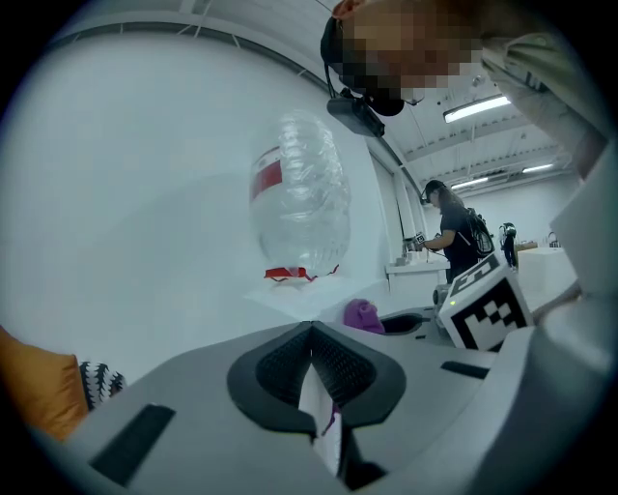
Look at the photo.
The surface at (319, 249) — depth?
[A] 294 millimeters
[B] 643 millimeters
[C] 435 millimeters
A

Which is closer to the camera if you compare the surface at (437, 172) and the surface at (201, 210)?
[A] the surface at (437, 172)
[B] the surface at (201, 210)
B

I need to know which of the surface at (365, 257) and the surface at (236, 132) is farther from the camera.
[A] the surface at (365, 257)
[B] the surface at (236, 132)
A

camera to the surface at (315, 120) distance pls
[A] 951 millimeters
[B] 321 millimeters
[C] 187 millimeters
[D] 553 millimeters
B

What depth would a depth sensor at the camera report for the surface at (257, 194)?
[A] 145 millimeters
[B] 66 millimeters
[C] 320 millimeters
C

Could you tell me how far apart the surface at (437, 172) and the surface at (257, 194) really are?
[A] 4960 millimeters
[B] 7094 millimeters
A

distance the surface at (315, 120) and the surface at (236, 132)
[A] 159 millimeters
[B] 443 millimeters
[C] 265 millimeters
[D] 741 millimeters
B

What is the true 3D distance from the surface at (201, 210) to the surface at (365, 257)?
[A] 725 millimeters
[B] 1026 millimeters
B

